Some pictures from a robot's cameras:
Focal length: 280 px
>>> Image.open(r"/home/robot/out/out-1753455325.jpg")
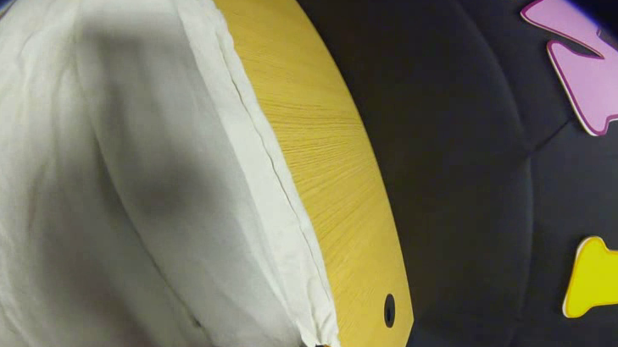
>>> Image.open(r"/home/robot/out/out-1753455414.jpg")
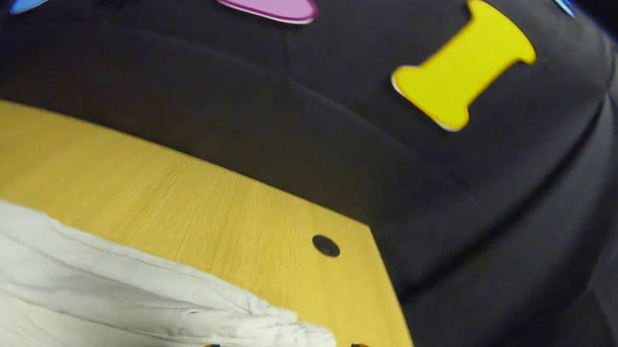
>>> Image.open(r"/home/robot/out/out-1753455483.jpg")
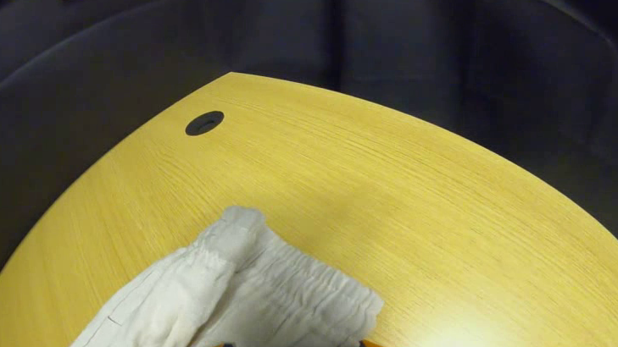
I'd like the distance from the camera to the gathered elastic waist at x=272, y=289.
Approx. 5.9 inches
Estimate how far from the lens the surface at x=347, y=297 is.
Approx. 5.6 inches
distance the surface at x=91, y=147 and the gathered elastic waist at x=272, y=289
Approx. 15.2 inches
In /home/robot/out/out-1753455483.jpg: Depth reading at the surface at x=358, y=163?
Approx. 9.3 inches
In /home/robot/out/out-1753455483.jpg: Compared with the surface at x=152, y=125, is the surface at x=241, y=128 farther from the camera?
No
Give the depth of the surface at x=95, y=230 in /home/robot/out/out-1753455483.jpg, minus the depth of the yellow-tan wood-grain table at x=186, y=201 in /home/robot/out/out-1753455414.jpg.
-5.8 inches
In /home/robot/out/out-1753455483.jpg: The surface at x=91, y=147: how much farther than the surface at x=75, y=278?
Approx. 5.6 inches
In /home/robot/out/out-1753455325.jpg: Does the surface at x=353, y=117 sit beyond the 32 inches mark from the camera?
No
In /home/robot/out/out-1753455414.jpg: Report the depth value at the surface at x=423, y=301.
Approx. 22.0 inches
